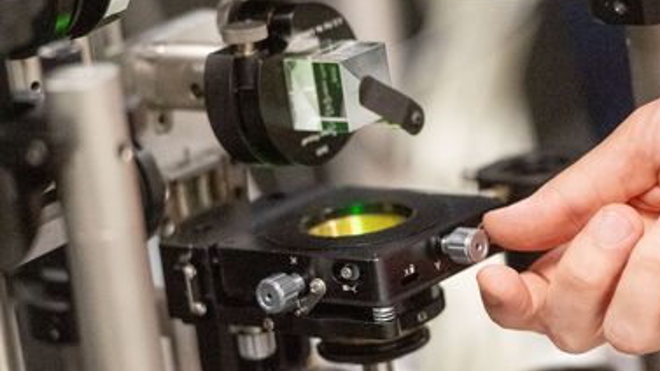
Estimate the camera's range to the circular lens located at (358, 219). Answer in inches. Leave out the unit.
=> 26.0
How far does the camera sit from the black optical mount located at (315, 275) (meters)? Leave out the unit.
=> 0.622
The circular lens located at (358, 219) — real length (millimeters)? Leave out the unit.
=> 24
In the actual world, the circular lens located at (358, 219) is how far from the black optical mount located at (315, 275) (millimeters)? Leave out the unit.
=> 40
